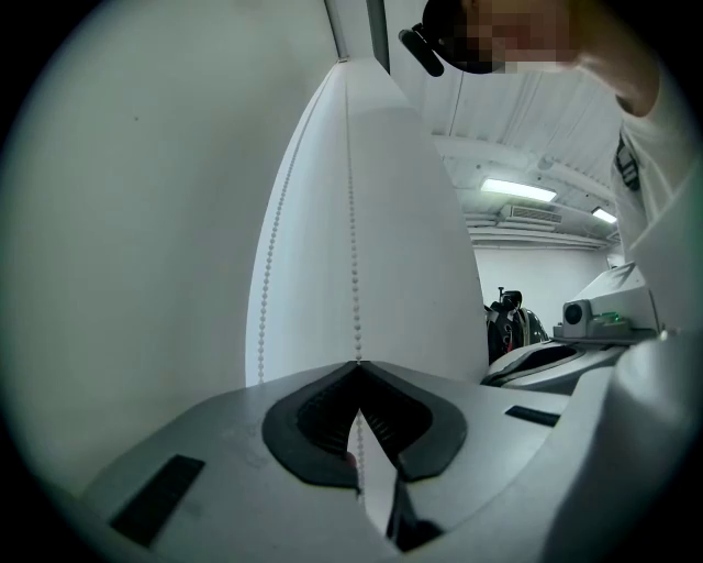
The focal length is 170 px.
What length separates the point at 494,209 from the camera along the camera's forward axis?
6.542 feet

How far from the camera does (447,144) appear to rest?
1141 mm

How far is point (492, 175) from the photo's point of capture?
1.433 meters

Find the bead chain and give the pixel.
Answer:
(356, 302)

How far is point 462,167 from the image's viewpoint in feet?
4.720

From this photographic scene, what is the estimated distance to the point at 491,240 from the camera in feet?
7.647

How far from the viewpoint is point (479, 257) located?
2442mm

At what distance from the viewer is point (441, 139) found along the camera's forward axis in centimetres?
112.9
